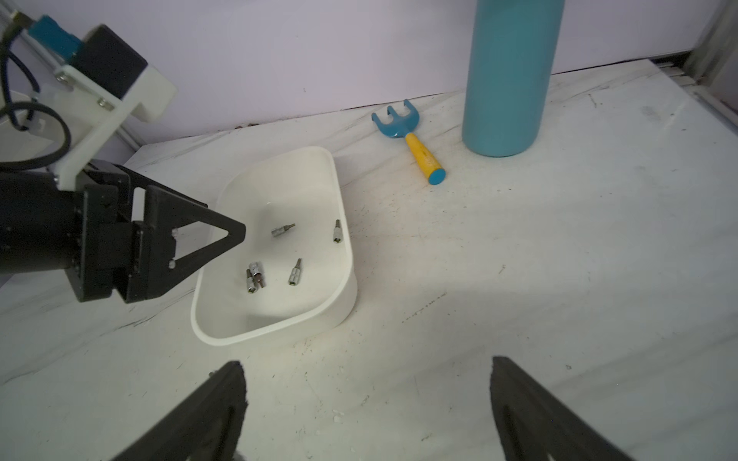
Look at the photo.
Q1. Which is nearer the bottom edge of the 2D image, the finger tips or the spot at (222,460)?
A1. The spot at (222,460) is closer to the bottom edge than the finger tips.

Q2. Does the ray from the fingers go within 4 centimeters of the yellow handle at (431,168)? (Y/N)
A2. N

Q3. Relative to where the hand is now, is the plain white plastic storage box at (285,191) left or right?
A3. The plain white plastic storage box at (285,191) is positioned to the gripper's left.

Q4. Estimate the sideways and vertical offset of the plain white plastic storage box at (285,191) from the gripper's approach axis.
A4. To line the gripper up with the plain white plastic storage box at (285,191) in its own frame, it should move 12.8 centimeters to the left and 5.0 centimeters down.

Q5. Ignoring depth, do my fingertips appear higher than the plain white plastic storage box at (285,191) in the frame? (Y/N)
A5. N.

